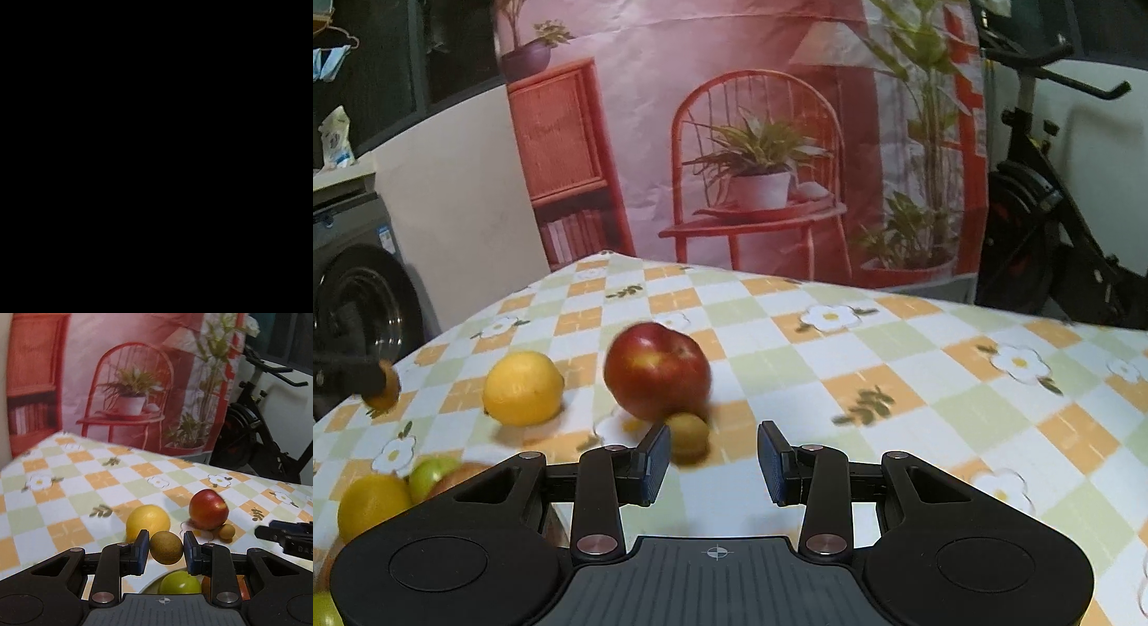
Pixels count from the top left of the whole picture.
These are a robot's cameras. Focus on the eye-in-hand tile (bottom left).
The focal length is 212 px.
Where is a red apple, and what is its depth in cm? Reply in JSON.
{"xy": [208, 510], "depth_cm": 29.9}
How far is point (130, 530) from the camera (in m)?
0.256
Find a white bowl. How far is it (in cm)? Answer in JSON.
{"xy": [148, 586], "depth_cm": 20.1}
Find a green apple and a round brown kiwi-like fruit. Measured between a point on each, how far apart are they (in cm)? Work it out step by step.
Green apple: pixel (179, 582), depth ≈ 19.2 cm
Round brown kiwi-like fruit: pixel (166, 548), depth ≈ 13.8 cm
Difference across the image ≈ 5.5 cm
Depth difference = 19.2 − 13.8 = 5.4 cm
Total distance = √(difference across the image² + depth difference²) = √(5.5² + 5.4²) = 7.7 cm
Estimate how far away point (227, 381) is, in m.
1.162
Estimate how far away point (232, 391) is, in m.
1.337
